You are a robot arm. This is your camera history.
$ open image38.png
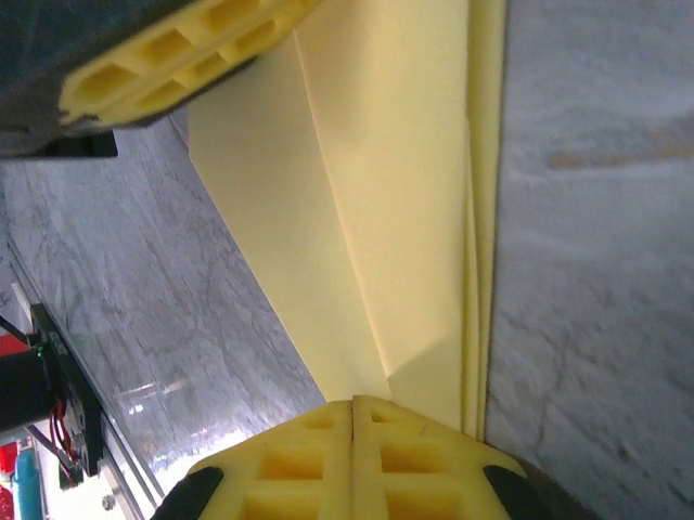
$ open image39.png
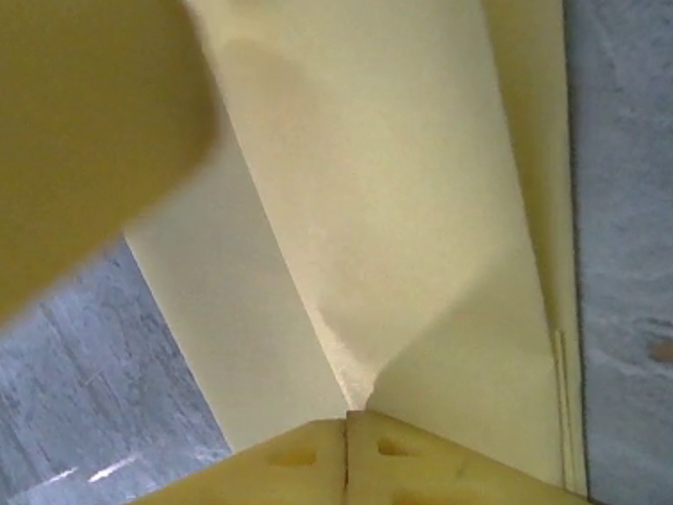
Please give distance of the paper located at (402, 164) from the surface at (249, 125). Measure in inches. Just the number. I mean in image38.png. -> 1.9
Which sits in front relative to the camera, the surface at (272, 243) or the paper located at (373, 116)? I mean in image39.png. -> paper located at (373, 116)
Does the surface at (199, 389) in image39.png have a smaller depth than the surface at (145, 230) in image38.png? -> yes
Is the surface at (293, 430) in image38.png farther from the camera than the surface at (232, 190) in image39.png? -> no
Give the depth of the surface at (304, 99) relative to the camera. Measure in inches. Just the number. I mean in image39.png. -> 3.4
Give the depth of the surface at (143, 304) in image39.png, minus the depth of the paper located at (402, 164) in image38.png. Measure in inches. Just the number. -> 2.7
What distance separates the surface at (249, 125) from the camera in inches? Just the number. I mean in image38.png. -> 4.1
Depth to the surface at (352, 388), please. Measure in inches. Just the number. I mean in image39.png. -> 3.8
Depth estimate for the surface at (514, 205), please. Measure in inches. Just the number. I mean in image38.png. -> 2.6
